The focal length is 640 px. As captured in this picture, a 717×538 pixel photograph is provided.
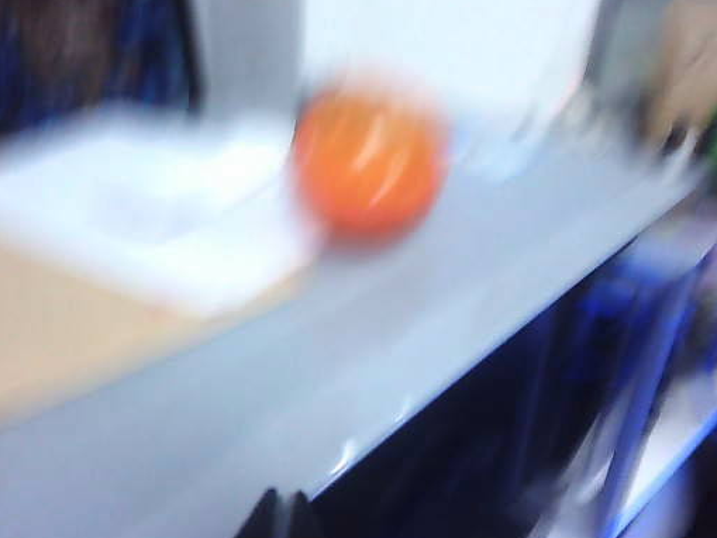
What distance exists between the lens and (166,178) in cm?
34.6

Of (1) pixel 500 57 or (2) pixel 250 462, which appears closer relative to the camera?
(2) pixel 250 462

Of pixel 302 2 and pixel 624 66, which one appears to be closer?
pixel 302 2

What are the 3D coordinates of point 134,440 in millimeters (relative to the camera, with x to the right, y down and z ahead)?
(-69, 53, 199)

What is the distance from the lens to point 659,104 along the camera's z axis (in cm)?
102.0

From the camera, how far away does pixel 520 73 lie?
958 millimetres

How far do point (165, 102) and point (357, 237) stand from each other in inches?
15.56

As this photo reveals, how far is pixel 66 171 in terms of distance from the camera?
13.68 inches

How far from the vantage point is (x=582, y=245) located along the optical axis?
0.314 m

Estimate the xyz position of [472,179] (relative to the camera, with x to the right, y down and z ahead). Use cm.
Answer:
(6.7, -5.2, 37.3)

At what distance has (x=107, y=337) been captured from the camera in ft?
0.774

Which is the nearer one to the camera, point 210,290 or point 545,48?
point 210,290

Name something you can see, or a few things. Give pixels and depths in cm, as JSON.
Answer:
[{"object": "orange", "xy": [371, 162], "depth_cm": 27.2}]

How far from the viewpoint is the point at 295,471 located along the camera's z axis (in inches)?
7.55

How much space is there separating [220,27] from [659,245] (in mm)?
582

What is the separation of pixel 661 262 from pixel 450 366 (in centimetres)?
16.2

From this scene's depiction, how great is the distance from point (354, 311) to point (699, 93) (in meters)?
0.925

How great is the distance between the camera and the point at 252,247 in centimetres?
29.2
